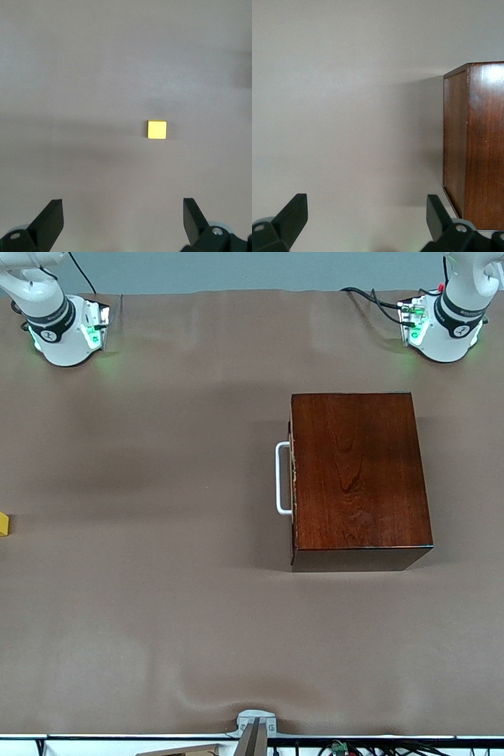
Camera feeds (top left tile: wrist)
Operator: left or right for the block located at (157, 130)
Robot: right
Operator: Quick one: depth of the block located at (157, 130)? Use millimetres. No need to be exact.
Robot: 579
Operator: Find the gripper-frame vertical offset from the pointing axis to the block located at (157, 130). Use millimetres. No need to be exact.
Robot: up by 6
